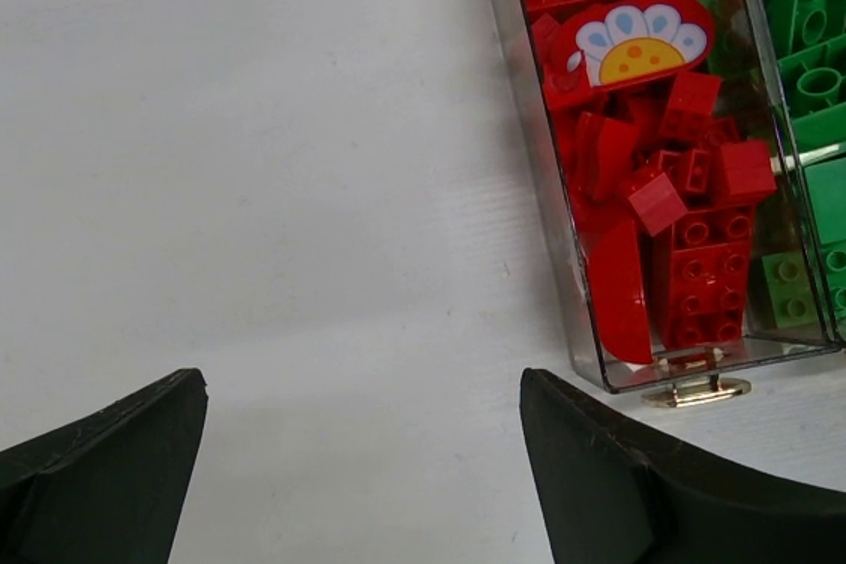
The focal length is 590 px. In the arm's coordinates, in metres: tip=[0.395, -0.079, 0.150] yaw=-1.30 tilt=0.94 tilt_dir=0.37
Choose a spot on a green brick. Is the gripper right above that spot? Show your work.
Green brick: at (831, 180)
Going straight down, the gripper lands at: (406, 364)
Gap right in the image ≈ 0.170 m
Gap up in the image ≈ 0.072 m
Image right, in the arm's axes = (cos(yaw), sin(yaw)) = (cos(-1.30), sin(-1.30)) = (0.267, -0.964)
Image up, in the arm's axes = (-sin(yaw), cos(yaw)) = (0.964, 0.267)
Move = gap right × image right + gap up × image up = 0.170 × (0.267, -0.964) + 0.072 × (0.964, 0.267) = (0.115, -0.145) m
Goal = tip + move = (0.395, -0.079) + (0.115, -0.145) = (0.510, -0.224) m
Length of the move = √(0.115² + (-0.145)²) = 0.185 m
Lined up (within 0.02 m)? 0.185 ≥ 0.02, so no
